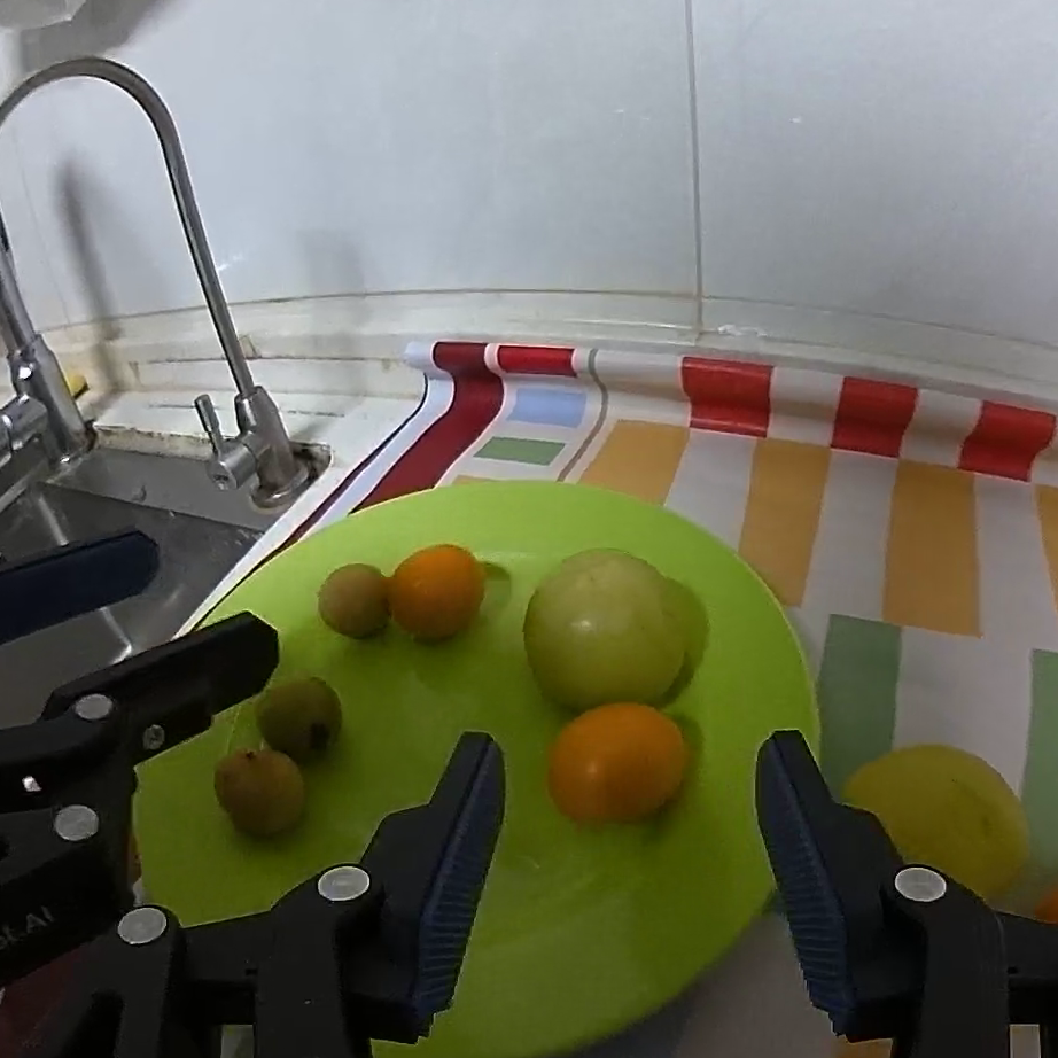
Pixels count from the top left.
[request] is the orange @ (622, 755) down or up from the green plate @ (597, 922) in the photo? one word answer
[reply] up
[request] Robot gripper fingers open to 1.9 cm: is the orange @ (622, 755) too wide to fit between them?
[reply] yes
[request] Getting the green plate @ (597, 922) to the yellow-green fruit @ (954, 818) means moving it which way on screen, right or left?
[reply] right
